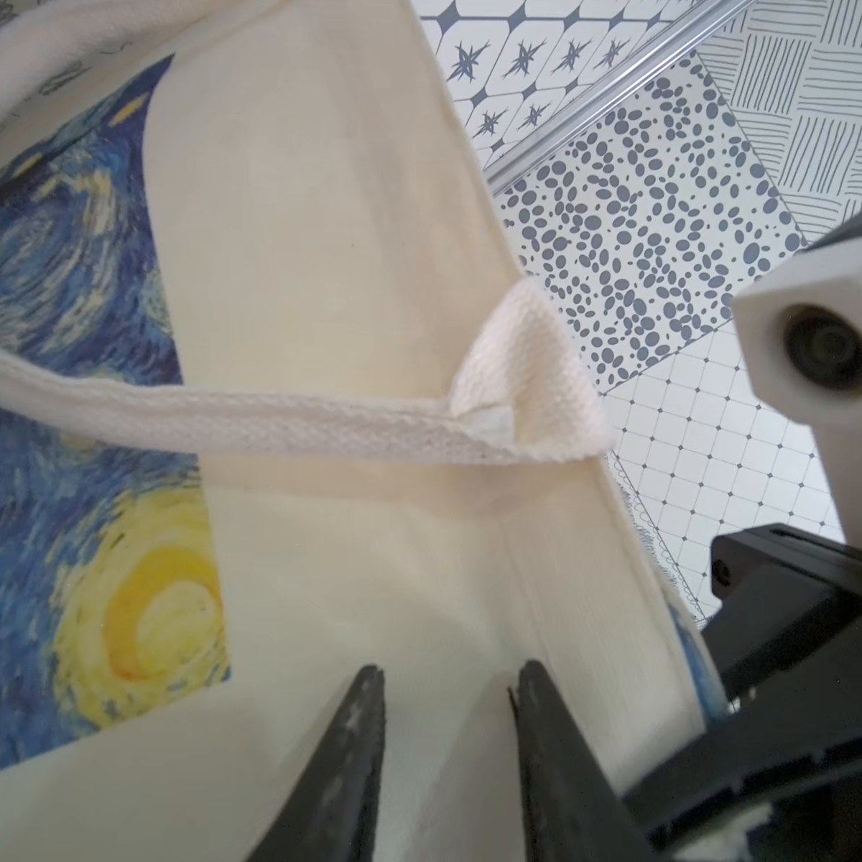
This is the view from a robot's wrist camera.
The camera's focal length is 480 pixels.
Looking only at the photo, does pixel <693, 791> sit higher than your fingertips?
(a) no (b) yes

(a) no

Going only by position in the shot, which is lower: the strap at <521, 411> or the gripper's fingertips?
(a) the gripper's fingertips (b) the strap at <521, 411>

(a) the gripper's fingertips

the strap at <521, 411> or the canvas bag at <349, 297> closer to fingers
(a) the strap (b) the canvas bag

(a) the strap

